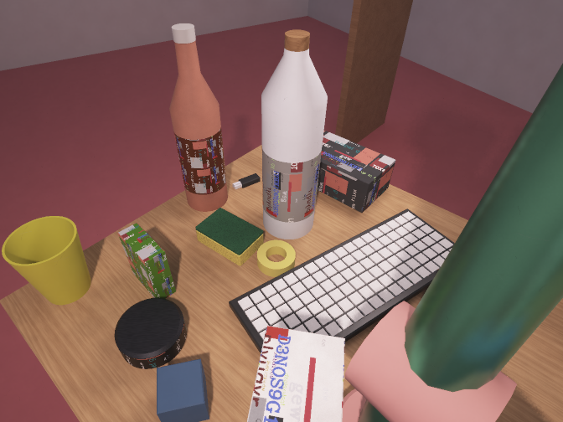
the box at pixel (353,172) distance from the sponge at pixel (229,236)	0.243 m
the keyboard at pixel (348,281) distance from the plug at pixel (246,181)	0.287 m
the spot at (62,237) distance from the spot at (343,192)	0.459 m
the spot at (296,249) distance from the spot at (26,271)	0.375 m
